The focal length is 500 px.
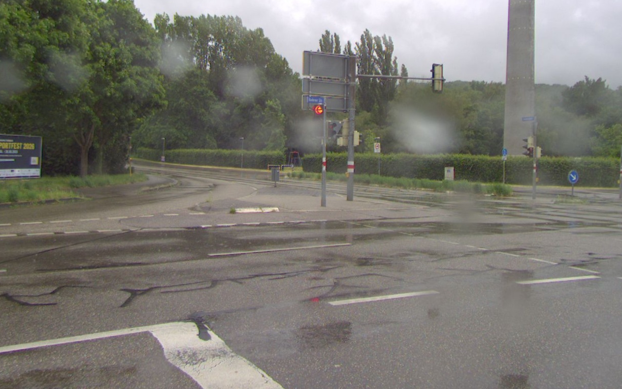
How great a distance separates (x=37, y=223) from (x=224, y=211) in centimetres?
499

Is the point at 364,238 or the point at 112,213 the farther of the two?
the point at 112,213

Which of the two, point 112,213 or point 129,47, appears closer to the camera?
point 112,213

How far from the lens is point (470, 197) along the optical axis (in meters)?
31.4

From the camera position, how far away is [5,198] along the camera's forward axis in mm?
15589

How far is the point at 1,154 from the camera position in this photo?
24.0 metres

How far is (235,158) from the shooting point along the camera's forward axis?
250ft

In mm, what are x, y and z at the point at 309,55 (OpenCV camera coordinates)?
(-69, -5690, 21061)

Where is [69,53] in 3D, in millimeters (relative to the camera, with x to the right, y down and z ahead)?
(-10713, -6012, 20906)

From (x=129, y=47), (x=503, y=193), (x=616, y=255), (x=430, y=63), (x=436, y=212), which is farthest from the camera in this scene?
(x=503, y=193)

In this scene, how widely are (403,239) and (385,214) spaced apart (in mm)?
4636

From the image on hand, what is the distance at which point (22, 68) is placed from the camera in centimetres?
1893

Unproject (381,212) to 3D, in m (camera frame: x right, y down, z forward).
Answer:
(2.14, 0.51, 15.94)

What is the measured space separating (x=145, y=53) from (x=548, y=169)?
3878 centimetres

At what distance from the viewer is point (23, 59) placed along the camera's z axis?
62.5 ft

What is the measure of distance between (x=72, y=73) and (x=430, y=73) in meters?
16.6

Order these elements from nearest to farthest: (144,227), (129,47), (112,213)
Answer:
(144,227), (112,213), (129,47)

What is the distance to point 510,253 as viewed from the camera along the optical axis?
8.77 meters

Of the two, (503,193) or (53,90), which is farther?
(503,193)

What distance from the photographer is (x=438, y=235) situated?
10.8 metres

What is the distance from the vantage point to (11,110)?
78.3ft

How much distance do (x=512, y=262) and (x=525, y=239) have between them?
2912 mm

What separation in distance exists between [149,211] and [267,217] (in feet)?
10.8
